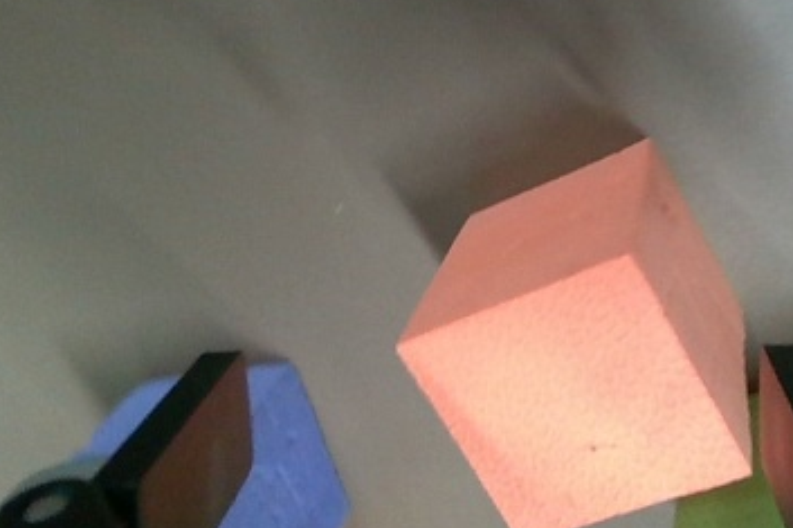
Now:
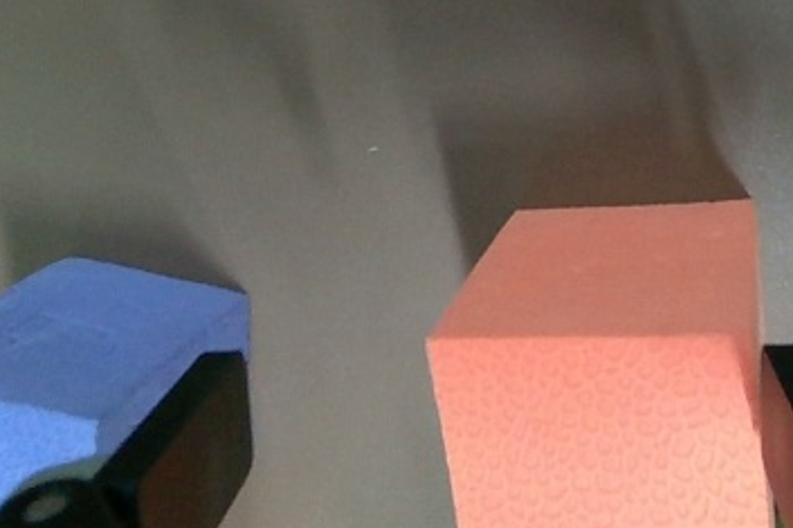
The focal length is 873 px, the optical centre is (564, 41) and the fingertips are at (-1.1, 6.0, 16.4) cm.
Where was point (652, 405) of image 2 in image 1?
[581, 335]
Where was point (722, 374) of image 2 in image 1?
[625, 288]
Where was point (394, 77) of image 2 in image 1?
[332, 141]
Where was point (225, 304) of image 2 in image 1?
[274, 376]
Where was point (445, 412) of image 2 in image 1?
[434, 398]
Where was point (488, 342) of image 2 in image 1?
[442, 330]
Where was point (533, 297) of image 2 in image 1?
[476, 283]
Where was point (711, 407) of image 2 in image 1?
[625, 319]
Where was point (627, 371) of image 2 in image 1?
[552, 315]
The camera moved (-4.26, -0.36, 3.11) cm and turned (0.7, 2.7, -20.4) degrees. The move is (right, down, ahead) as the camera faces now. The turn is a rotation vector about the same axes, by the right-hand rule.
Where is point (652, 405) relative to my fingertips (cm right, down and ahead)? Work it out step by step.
Same point in image 1: (581, 335)
Lens distortion: small
With the camera's turn undone = (581, 335) rotated by (-0.7, -2.7, 20.4) degrees = (434, 328)
Parallax in x = 434 - 652 = -218 px
Pixels from centre = 434 - 564 = -130 px
Depth = (focal length * move right - pixels from centre * move ahead) / parallax = (873 * (-4.26) - (-130) * 3.11) / (-218) = (-3718.98 - (-404.3)) / (-218) = -3314.68 / (-218) = 15.2 cm
Right of the camera = (x - centre x) * depth / focal length = (652 - 564) * 15.2 / 873 = 1.5 cm
Down from the camera = (y - centre y) * depth / focal length = (405 - 41) * 15.2 / 873 = 6.3 cm
From the fingertips = (right, down, depth) - fingertips = (1.5, 6.3, 15.2) - (-1.1, 6.0, 16.4) = (2.6, 0.3, -1.2) cm
Is that point where the fingertips would close? maybe
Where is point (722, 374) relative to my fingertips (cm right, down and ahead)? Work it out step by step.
Same point in image 1: (625, 288)
Lens distortion: small
With the camera's turn undone = (625, 288) rotated by (-0.7, -2.7, 20.4) degrees = (493, 298)
Parallax in x = 493 - 722 = -229 px
Pixels from centre = 493 - 564 = -71 px
Depth = (focal length * move right - pixels from centre * move ahead) / parallax = (873 * (-4.26) - (-71) * 3.11) / (-229) = (-3718.98 - (-220.81)) / (-229) = -3498.17 / (-229) = 15.3 cm
Right of the camera = (x - centre x) * depth / focal length = (722 - 564) * 15.3 / 873 = 2.8 cm
Down from the camera = (y - centre y) * depth / focal length = (374 - 41) * 15.3 / 873 = 5.8 cm
From the fingertips = (right, down, depth) - fingertips = (2.8, 5.8, 15.3) - (-1.1, 6.0, 16.4) = (3.9, -0.2, -1.1) cm
Is that point where the fingertips would close? maybe
